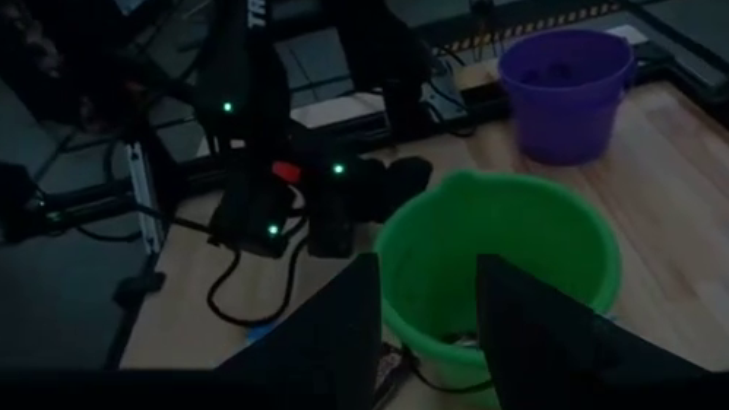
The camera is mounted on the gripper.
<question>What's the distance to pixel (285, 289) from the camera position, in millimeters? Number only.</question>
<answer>531</answer>
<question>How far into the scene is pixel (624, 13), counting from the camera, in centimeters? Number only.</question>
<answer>253.4</answer>
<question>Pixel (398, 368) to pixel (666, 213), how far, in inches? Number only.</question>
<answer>12.4</answer>
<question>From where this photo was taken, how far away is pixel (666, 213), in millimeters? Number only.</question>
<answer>468</answer>
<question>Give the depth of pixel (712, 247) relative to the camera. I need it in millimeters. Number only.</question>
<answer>427</answer>
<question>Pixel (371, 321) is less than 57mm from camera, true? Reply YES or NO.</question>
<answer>NO</answer>
